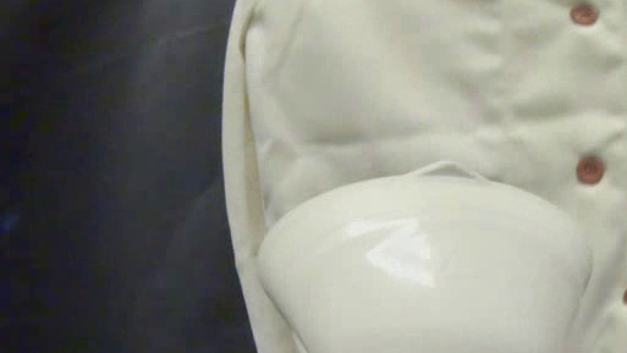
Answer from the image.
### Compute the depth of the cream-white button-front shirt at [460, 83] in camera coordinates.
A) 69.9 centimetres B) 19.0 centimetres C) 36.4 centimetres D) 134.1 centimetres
B)

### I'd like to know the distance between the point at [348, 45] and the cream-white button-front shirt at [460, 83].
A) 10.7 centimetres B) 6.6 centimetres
B)

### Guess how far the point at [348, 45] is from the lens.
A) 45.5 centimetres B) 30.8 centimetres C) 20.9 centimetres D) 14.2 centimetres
C)

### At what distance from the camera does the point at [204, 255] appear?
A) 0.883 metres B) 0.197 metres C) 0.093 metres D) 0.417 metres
D)

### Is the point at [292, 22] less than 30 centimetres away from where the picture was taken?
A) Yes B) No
A)

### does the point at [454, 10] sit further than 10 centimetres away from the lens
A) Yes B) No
A)

